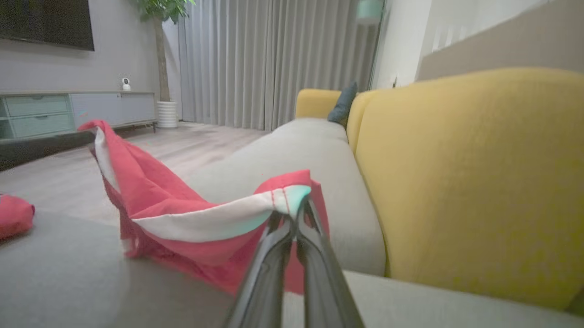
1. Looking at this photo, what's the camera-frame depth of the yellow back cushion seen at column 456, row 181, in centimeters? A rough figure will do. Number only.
34
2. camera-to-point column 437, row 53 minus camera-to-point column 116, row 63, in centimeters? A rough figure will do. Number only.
-136
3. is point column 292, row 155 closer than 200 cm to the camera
Yes.
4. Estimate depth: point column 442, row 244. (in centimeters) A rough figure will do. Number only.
37
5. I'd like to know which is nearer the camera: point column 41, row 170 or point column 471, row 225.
point column 471, row 225
